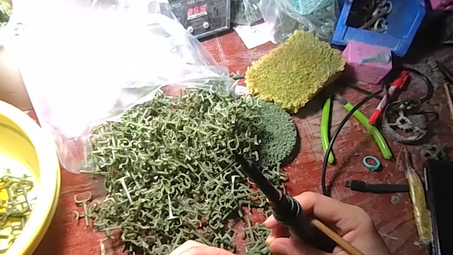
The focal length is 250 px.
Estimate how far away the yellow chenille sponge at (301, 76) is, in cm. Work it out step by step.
Opposite edges: (262, 99), (327, 42)
Physical span ≈ 13.2 cm
Span in pixels = √((327 − 262)² + (99 − 42)²) = 86 px
Depth = focal length × physical span / span in pixels = 250 × 13.2 / 86 = 38.4 cm
